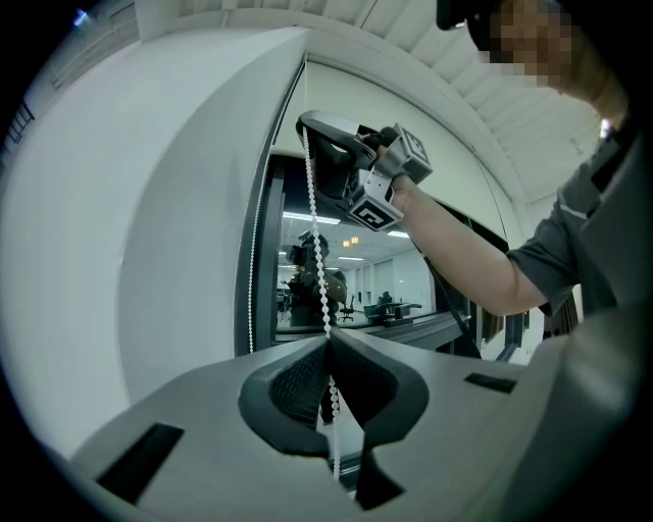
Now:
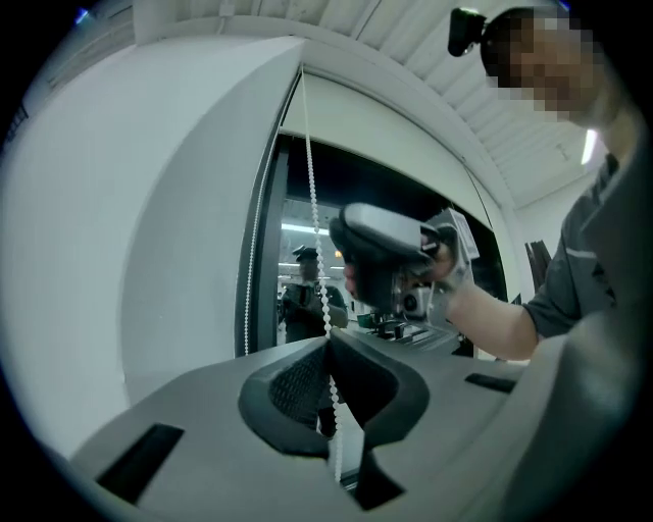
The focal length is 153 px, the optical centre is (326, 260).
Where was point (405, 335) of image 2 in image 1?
[405, 317]
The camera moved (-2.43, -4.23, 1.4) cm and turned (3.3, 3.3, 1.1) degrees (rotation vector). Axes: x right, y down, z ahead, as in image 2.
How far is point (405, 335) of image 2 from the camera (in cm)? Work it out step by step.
Match in image 1: (405, 317)
Lens distortion: too large to triangulate
Depth by eye ≈ 46.2 cm
